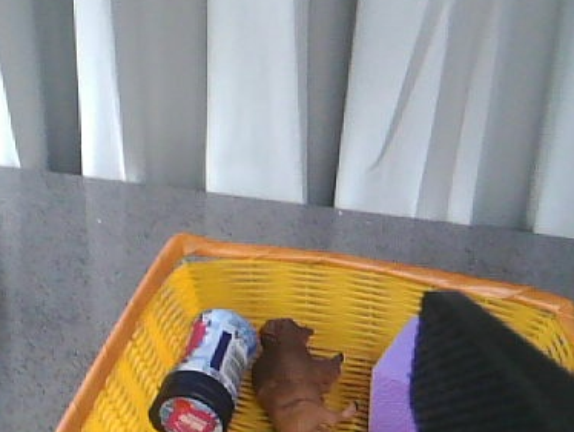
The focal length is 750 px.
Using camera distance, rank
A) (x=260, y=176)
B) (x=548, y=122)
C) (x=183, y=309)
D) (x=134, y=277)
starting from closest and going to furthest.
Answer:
(x=183, y=309), (x=134, y=277), (x=548, y=122), (x=260, y=176)

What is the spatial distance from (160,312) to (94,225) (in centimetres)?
21.5

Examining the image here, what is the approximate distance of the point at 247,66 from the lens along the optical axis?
68.1 cm

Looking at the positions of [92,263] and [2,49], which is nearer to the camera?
[92,263]

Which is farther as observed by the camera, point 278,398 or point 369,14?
point 369,14

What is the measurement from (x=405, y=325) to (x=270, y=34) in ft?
0.961

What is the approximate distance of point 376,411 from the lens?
1.558ft

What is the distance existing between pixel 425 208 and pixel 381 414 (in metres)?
0.301

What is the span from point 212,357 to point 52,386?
131mm

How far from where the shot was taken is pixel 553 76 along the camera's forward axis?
669 millimetres

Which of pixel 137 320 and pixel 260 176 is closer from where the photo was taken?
pixel 137 320

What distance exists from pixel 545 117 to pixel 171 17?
13.67 inches

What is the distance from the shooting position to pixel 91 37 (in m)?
0.694

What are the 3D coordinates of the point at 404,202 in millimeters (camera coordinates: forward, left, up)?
(733, -110, 14)

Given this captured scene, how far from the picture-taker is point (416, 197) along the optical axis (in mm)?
728

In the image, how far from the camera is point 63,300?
59.8cm

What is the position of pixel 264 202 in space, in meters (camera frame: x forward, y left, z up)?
(0.747, 0.022, 0.014)

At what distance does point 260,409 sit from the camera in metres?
0.503

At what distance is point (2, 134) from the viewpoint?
2.513 ft

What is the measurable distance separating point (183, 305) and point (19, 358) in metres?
0.128

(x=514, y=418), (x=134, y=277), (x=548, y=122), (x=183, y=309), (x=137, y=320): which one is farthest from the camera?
(x=548, y=122)

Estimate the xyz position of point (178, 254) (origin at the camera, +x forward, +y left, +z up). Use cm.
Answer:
(54.3, 7.8, -2.8)

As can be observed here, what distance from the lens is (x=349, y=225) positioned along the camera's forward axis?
2.371 ft
